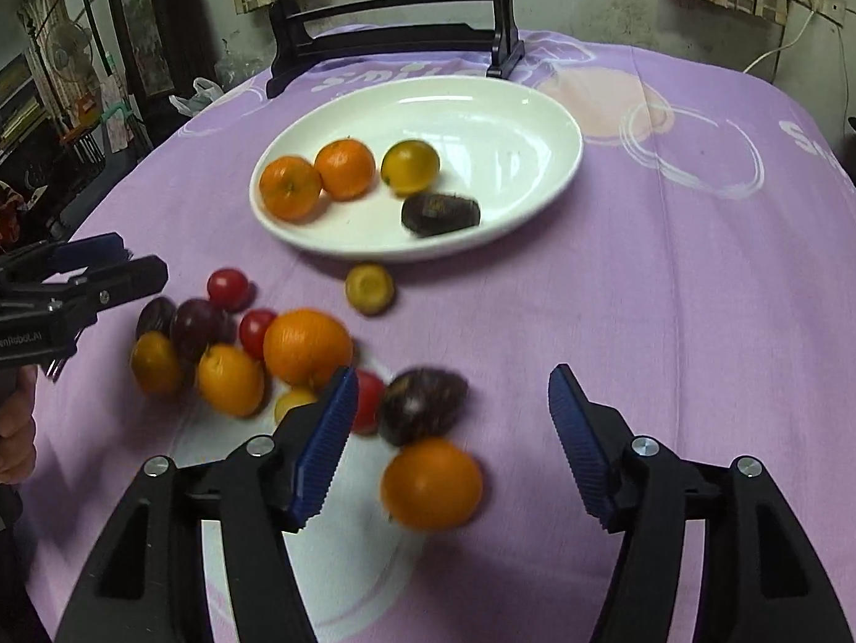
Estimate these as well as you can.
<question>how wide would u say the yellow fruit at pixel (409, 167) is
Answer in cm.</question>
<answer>It's about 4.0 centimeters across.</answer>
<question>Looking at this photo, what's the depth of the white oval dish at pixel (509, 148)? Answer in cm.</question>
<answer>Maybe 29.8 centimeters.</answer>
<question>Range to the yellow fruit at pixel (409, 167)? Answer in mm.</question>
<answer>Somewhere near 245 millimeters.</answer>
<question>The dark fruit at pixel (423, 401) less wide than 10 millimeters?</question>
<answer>no</answer>
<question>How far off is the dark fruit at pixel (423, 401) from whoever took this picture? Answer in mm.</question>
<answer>136 millimeters, roughly.</answer>
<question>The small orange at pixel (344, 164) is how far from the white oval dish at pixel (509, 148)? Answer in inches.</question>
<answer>5.2 inches or so.</answer>
